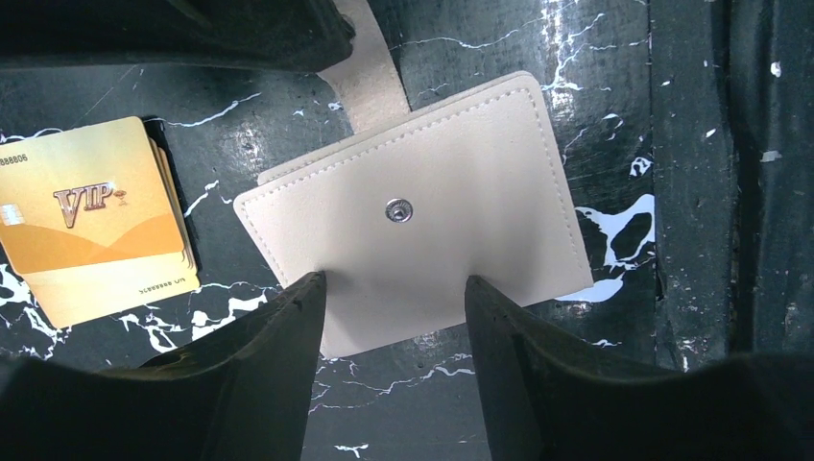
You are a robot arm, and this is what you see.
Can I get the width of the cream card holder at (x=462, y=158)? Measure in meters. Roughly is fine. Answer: 0.10
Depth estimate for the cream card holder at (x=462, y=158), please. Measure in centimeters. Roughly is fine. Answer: 13
